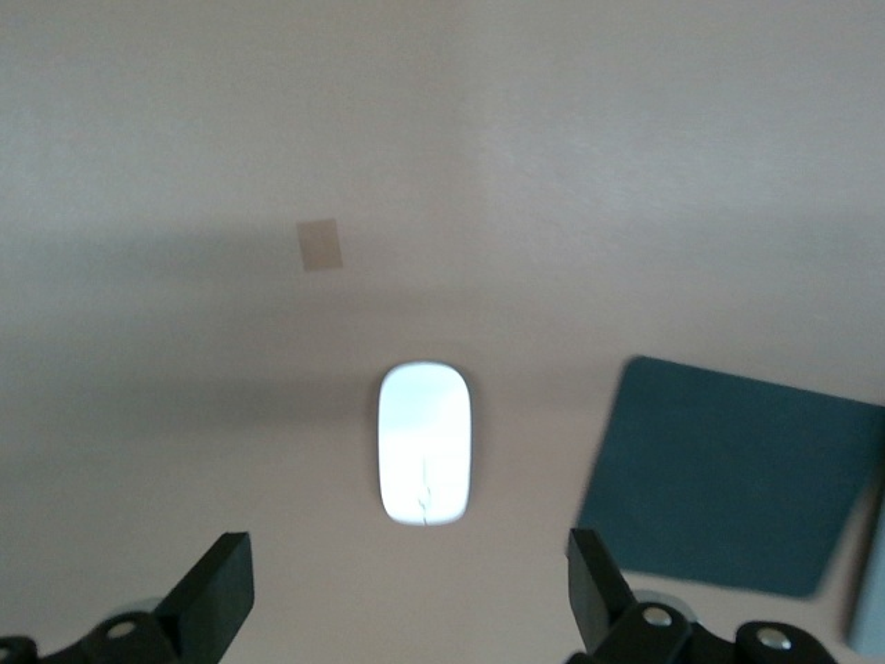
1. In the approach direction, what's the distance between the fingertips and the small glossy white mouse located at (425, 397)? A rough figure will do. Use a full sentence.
The fingertips would come level with the small glossy white mouse located at (425, 397) after a forward move of 18 cm.
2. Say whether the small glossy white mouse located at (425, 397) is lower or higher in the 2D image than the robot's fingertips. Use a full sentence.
In the 2D image, the small glossy white mouse located at (425, 397) appears higher than the robot's fingertips.
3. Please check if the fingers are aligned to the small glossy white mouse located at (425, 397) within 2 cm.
yes
